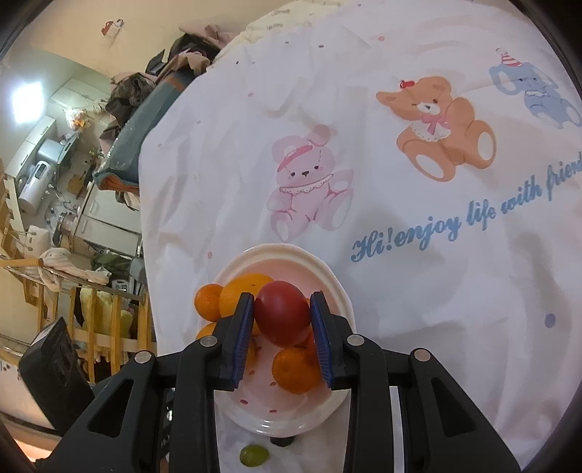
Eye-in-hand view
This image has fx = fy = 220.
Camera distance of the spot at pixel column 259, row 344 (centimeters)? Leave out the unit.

22.7

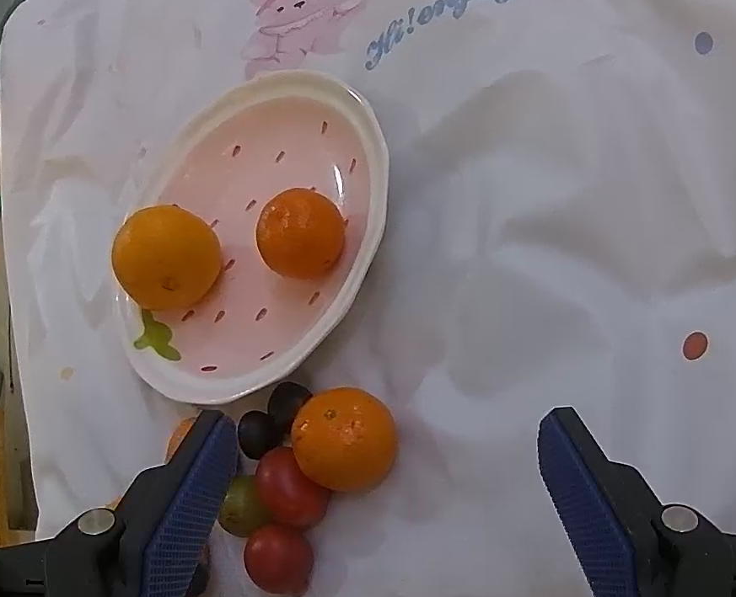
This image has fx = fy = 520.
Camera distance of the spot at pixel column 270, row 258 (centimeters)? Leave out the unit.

24.9

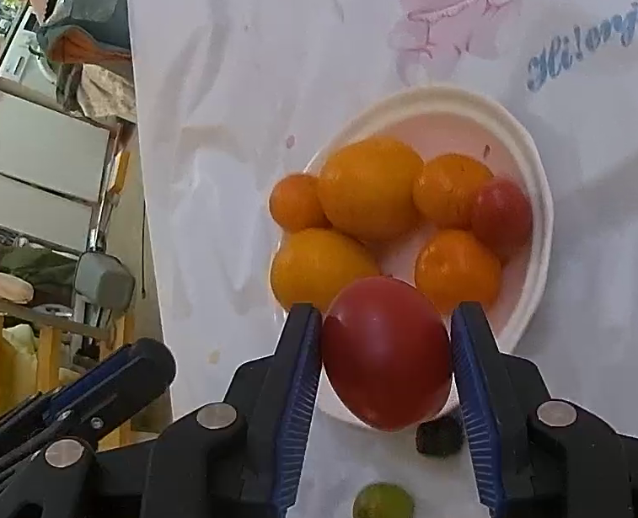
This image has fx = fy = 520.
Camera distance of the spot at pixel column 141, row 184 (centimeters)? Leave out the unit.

223.7

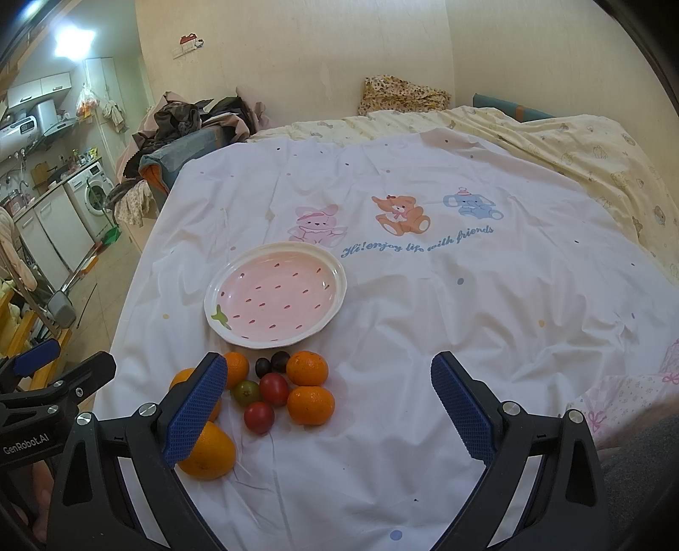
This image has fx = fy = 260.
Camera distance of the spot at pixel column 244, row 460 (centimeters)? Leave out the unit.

19.7

